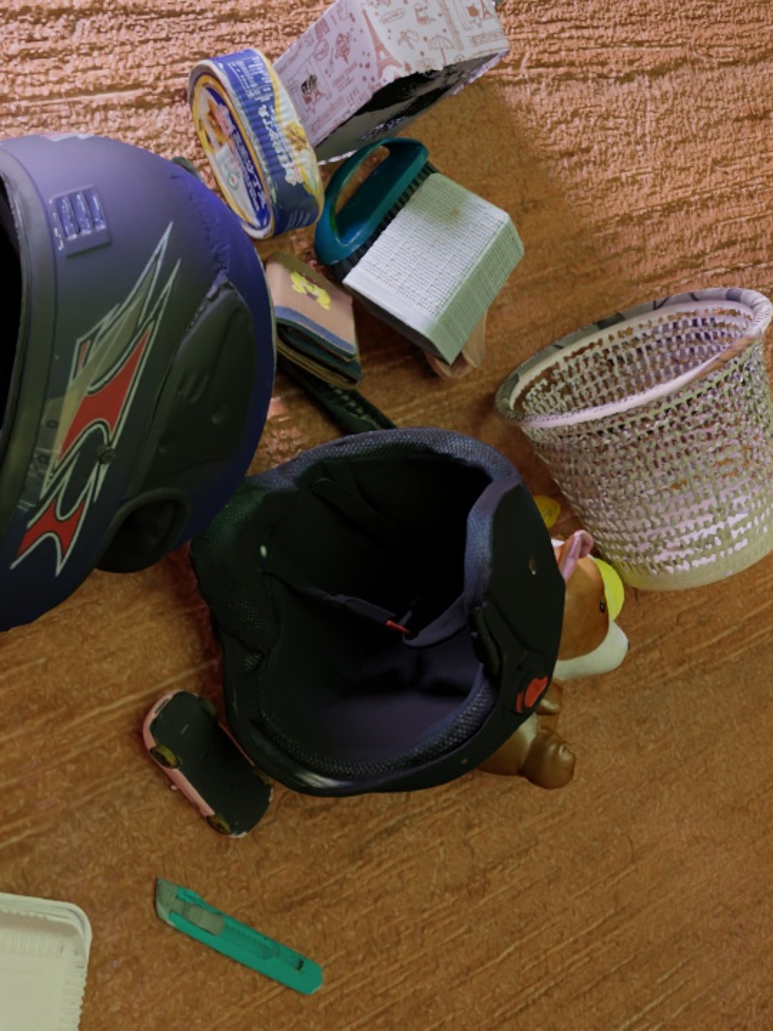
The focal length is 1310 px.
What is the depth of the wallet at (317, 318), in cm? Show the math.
Opposite edges: (265, 257), (355, 386)
Real size ≈ 12.2 cm
Size in pixels = √((355 − 265)² + (386 − 257)²) = 157 px
Depth = focal length × real size / size in pixels = 1310 × 12.2 / 157 = 101.8 cm
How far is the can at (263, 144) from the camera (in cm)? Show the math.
Opposite edges: (219, 56), (292, 230)
Real size ≈ 14.7 cm
Size in pixels = √((292 − 219)² + (230 − 56)²) = 189 px
Depth = focal length × real size / size in pixels = 1310 × 14.7 / 189 = 101.9 cm
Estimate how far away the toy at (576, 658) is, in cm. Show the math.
Opposite edges: (589, 532), (509, 775)
Real size ≈ 19.8 cm
Size in pixels = √((589 − 509)² + (775 − 532)²) = 256 px
Depth = focal length × real size / size in pixels = 1310 × 19.8 / 256 = 101.3 cm
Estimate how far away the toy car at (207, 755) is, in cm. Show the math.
Opposite edges: (155, 702), (259, 822)
Real size ≈ 11.3 cm
Size in pixels = √((259 − 155)² + (822 − 702)²) = 159 px
Depth = focal length × real size / size in pixels = 1310 × 11.3 / 159 = 93.1 cm
